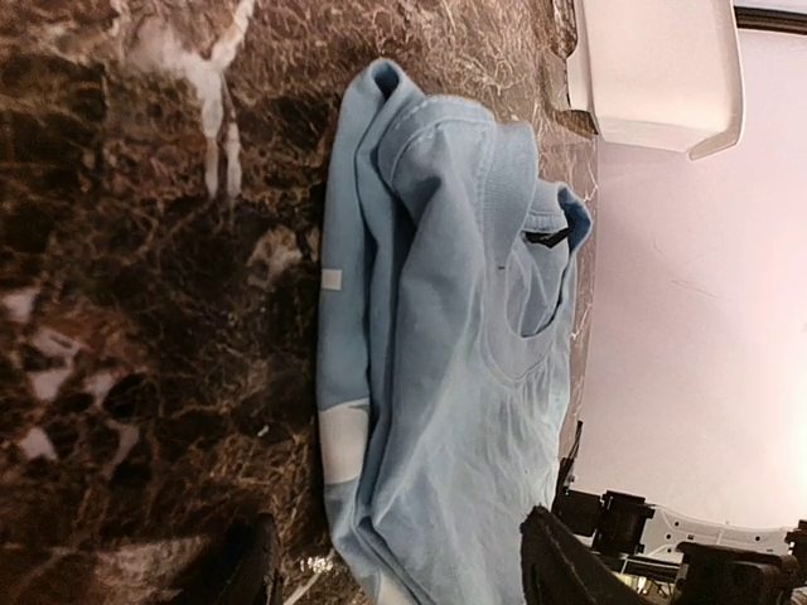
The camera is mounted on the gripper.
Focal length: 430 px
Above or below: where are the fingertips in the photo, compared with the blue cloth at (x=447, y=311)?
below
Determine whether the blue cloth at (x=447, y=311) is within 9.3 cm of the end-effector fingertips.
yes
